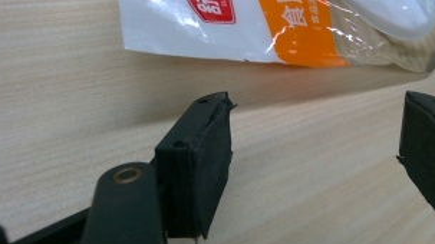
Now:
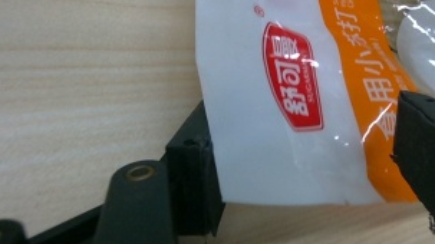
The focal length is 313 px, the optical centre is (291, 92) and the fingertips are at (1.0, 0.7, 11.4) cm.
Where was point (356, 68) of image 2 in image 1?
out of view
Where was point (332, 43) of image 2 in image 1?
out of view
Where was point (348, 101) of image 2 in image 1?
[257, 3]
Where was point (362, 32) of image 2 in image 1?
out of view
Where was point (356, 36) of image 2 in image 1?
out of view
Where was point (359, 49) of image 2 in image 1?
out of view
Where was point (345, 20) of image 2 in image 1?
out of view
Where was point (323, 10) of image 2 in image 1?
out of view
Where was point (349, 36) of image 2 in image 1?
out of view
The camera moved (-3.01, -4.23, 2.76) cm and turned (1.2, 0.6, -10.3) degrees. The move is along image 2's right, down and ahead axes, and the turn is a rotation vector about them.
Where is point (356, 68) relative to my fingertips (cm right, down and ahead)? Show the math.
Same point in image 1: out of view, so can't triangulate
Estimated depth ≈ 11.6 cm
Right of the camera = (x - centre x) × depth / focal length = (356 - 291) × 11.6 / 313 = 2.4 cm
Down from the camera = (y - centre y) × depth / focal length = (68 - 92) × 11.6 / 313 = -0.9 cm
Offset = (right, down, depth) - fingertips = (2.4, -0.9, 11.6) - (1.0, 0.7, 11.4) = (1.4, -1.6, 0.2) cm
Is that point where the fingertips would close? maybe
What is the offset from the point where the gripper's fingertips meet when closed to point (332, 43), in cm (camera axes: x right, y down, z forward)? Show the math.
Same point in image 1: out of view, so can't triangulate
Estimated depth ≈ 11.7 cm
Right of the camera = (x - centre x) × depth / focal length = (332 - 291) × 11.7 / 313 = 1.5 cm
Down from the camera = (y - centre y) × depth / focal length = (43 - 92) × 11.7 / 313 = -1.8 cm
Offset = (right, down, depth) - fingertips = (1.5, -1.8, 11.7) - (1.0, 0.7, 11.4) = (0.5, -2.5, 0.3) cm
Is that point where the fingertips would close? no
